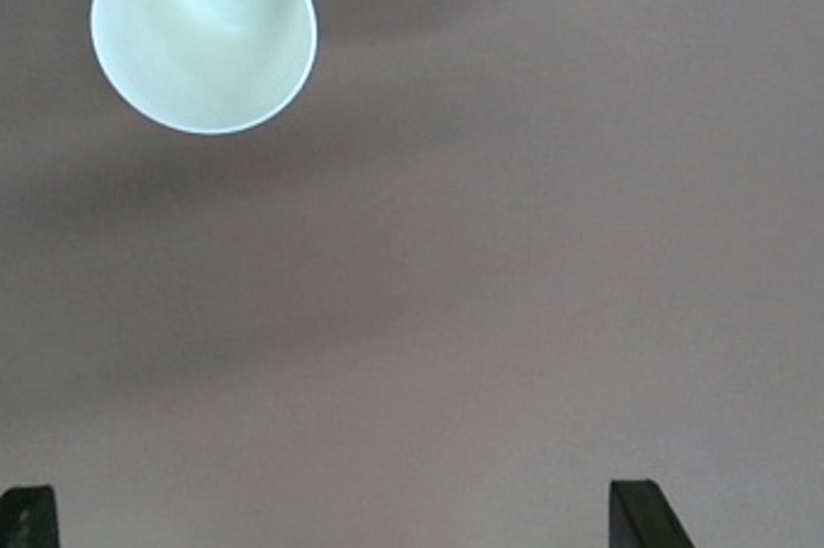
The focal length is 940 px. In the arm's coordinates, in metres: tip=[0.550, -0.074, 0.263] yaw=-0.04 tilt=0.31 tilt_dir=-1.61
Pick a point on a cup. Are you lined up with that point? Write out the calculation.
Cup: pixel (204, 30)
Spot straight below the gripper: (360, 42)
Offset right in the picture ≈ -0.065 m
Offset up in the picture ≈ 0.009 m
Picture right, in the arm's axes = (cos(yaw), sin(yaw)) = (cos(-0.04), sin(-0.04)) = (0.999, -0.040)
Picture up, in the arm's axes = (-sin(yaw), cos(yaw)) = (0.040, 0.999)
Move = offset right × picture right + offset up × picture up = -0.065 × (0.999, -0.040) + 0.009 × (0.040, 0.999) = (-0.065, 0.012) m
New position = tip + move = (0.550, -0.074) + (-0.065, 0.012) = (0.485, -0.062) m
Length of the move = √((-0.065)² + 0.012²) = 0.066 m
Lined up (within 0.02 m)? 0.066 ≥ 0.02, so no
